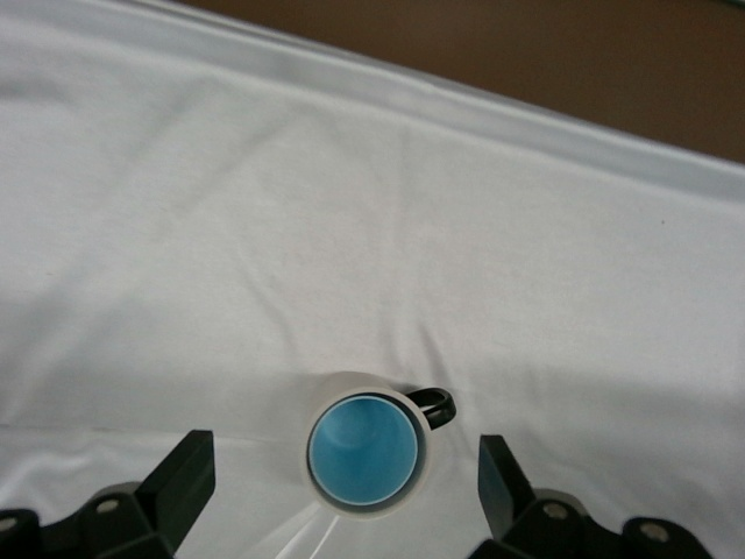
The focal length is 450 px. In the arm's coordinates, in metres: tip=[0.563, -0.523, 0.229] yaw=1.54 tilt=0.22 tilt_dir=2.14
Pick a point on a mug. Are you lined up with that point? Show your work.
Mug: pixel (366, 459)
Where the gripper would land: (317, 365)
Error right in the picture ≈ 0.038 m
Error up in the picture ≈ -0.075 m
Picture right, in the arm's axes = (cos(yaw), sin(yaw)) = (cos(1.54), sin(1.54)) = (0.031, 1.000)
Picture up, in the arm's axes = (-sin(yaw), cos(yaw)) = (-1.000, 0.031)
Move = error right × picture right + error up × picture up = 0.038 × (0.031, 1.000) + (-0.075) × (-1.000, 0.031) = (0.076, 0.036) m
New position = tip + move = (0.563, -0.523) + (0.076, 0.036) = (0.639, -0.487) m
Distance to move = √(0.076² + 0.036²) = 0.084 m
Lined up (within 0.02 m)? 0.084 ≥ 0.02, so no
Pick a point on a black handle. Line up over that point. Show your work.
Black handle: pixel (435, 402)
Where the gripper would land: (317, 365)
Error right in the picture ≈ 0.100 m
Error up in the picture ≈ -0.032 m
Picture right, in the arm's axes = (cos(yaw), sin(yaw)) = (cos(1.54), sin(1.54)) = (0.031, 1.000)
Picture up, in the arm's axes = (-sin(yaw), cos(yaw)) = (-1.000, 0.031)
Move = error right × picture right + error up × picture up = 0.100 × (0.031, 1.000) + (-0.032) × (-1.000, 0.031) = (0.035, 0.099) m
New position = tip + move = (0.563, -0.523) + (0.035, 0.099) = (0.598, -0.424) m
Distance to move = √(0.035² + 0.099²) = 0.105 m
Lined up to begin with (within 0.02 m)? 0.105 ≥ 0.02, so no
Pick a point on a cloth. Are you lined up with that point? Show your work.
Cloth: pixel (247, 212)
Where the gripper would land: (317, 365)
Error right in the picture ≈ -0.058 m
Error up in the picture ≈ 0.133 m
Picture right, in the arm's axes = (cos(yaw), sin(yaw)) = (cos(1.54), sin(1.54)) = (0.031, 1.000)
Picture up, in the arm's axes = (-sin(yaw), cos(yaw)) = (-1.000, 0.031)
Move = error right × picture right + error up × picture up = -0.058 × (0.031, 1.000) + 0.133 × (-1.000, 0.031) = (-0.135, -0.054) m
New position = tip + move = (0.563, -0.523) + (-0.135, -0.054) = (0.428, -0.577) m
Distance to move = √((-0.135)² + (-0.054)²) = 0.145 m
Lined up (within 0.02 m)? 0.145 ≥ 0.02, so no
